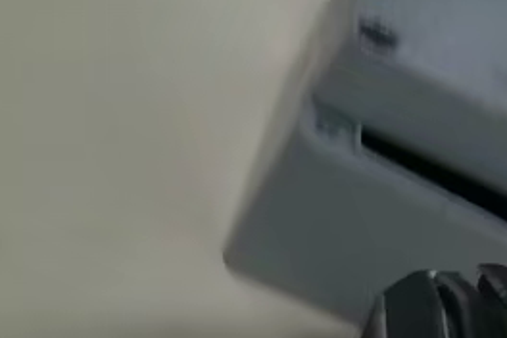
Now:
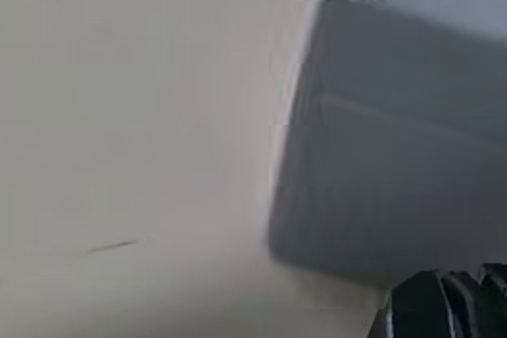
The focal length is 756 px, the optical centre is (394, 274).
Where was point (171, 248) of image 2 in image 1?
[138, 236]
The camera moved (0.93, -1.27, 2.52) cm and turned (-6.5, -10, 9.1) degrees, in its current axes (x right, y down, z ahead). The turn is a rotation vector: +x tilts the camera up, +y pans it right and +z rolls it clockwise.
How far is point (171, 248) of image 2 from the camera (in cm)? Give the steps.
In image 1: (138, 236)
Lens distortion: small
With the camera's turn undone = (138, 236) rotated by (6.5, 10, -9.1) degrees = (267, 182)
Disparity in x = 267 - 171 = 96 px
Pixels from centre = 267 - 394 = -127 px
Depth = (focal length * move right - pixels from centre * move ahead) / disparity = (756 * 0.93 - (-127) * 2.52) / 96 = (703.08 - (-320.04)) / 96 = 1023.12 / 96 = 10.7 cm
